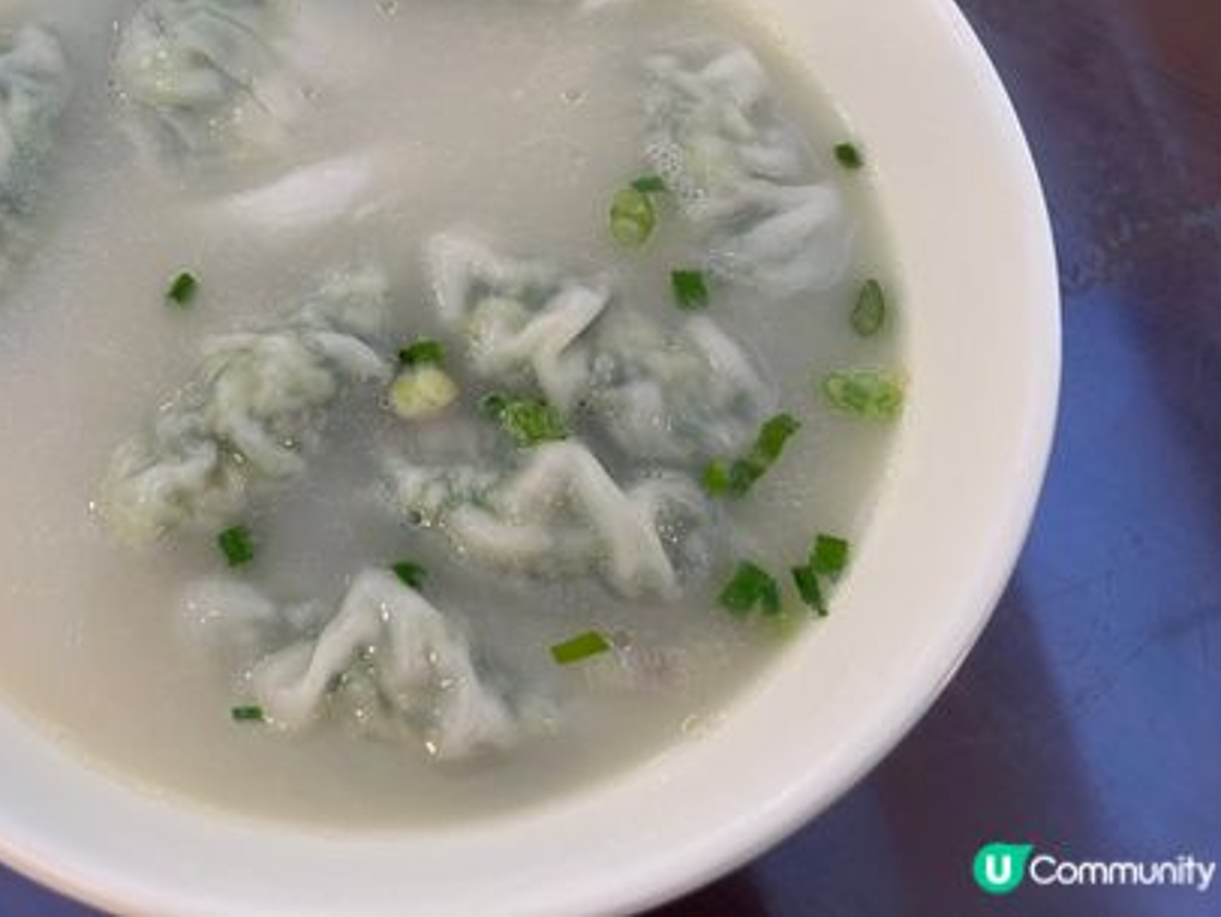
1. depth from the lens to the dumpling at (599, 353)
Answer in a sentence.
The distance from the camera to the dumpling at (599, 353) is 41.7 centimeters.
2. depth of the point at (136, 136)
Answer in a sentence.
The distance from the camera to the point at (136, 136) is 45.0 centimeters.
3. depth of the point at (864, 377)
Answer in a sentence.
The distance from the camera to the point at (864, 377) is 41.3 centimeters.
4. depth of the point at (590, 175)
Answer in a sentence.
The distance from the camera to the point at (590, 175) is 44.7 centimeters.
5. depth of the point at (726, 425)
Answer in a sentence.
The distance from the camera to the point at (726, 425) is 41.3 centimeters.
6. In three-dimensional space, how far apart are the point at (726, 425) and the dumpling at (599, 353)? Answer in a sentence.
In the real scene, the point at (726, 425) and the dumpling at (599, 353) are separated by 2.4 centimeters, point to point.
